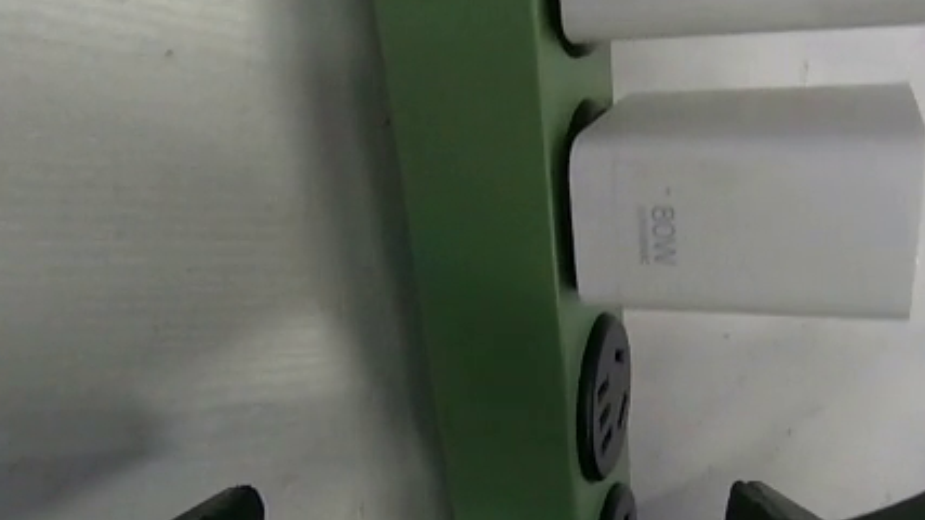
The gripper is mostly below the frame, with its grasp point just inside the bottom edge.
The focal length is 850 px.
### How far away is the white adapter seen at 718,200 from the hand's fingertips? [centimeters] Tell me briefly.
6.3 cm.

### The distance from the gripper fingertips to the green power strip seen at 488,89 is what? [centimeters] Tell me briefly.
Estimated at 6.9 cm.

